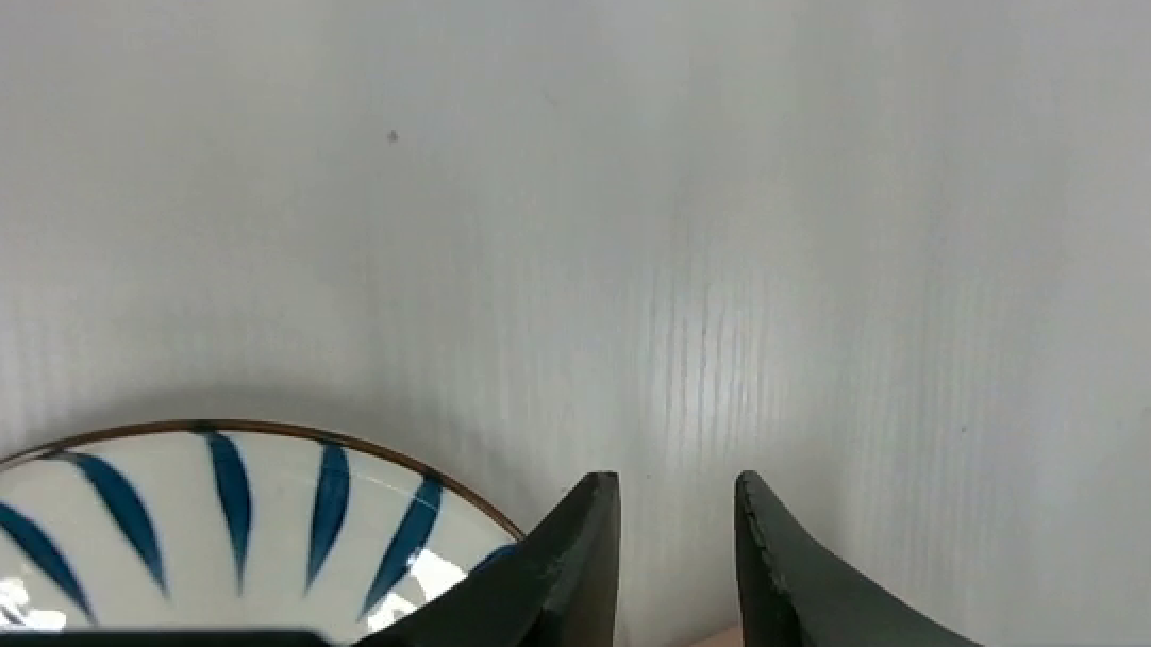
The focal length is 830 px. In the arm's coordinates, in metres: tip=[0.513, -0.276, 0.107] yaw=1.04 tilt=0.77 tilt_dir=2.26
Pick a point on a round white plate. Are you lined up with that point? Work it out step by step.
Round white plate: at (222, 522)
Spot straight below the gripper: (575, 405)
Error right in the image ≈ -0.092 m
Error up in the image ≈ -0.024 m
Image right, in the arm's axes = (cos(yaw), sin(yaw)) = (cos(1.04), sin(1.04)) = (0.506, 0.862)
Image up, in the arm's axes = (-sin(yaw), cos(yaw)) = (-0.862, 0.506)
Move = error right × image right + error up × image up = -0.092 × (0.506, 0.862) + (-0.024) × (-0.862, 0.506) = (-0.026, -0.091) m
Target = tip + move = (0.513, -0.276) + (-0.026, -0.091) = (0.487, -0.367) m
Length of the move = √((-0.026)² + (-0.091)²) = 0.095 m
Lined up (within 0.02 m)? 0.095 ≥ 0.02, so no
